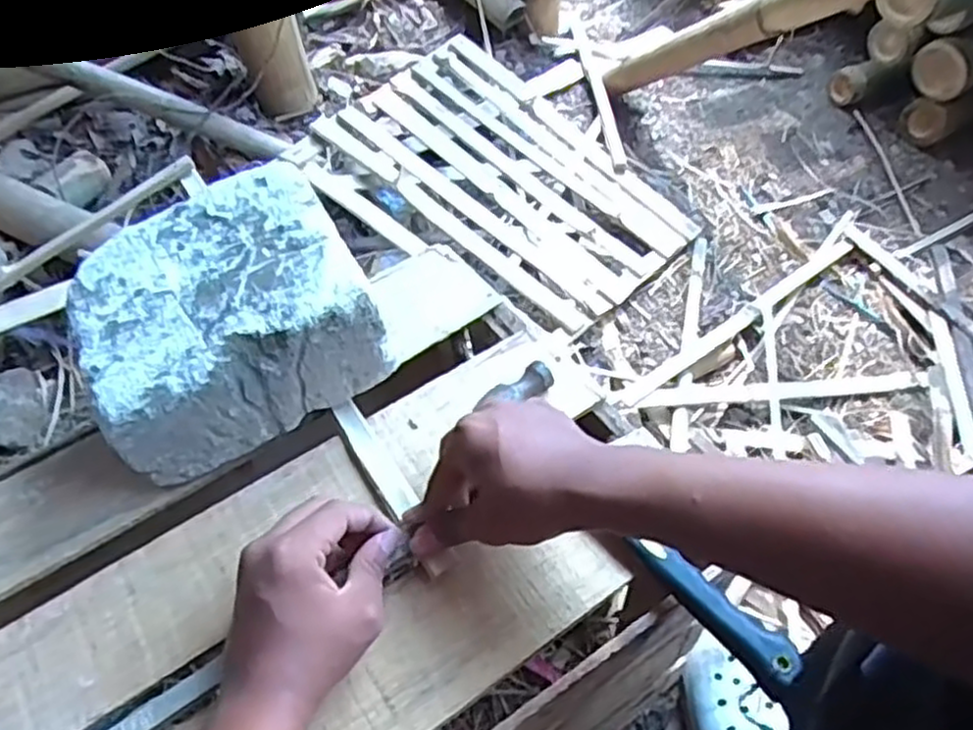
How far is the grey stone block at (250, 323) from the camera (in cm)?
55.1
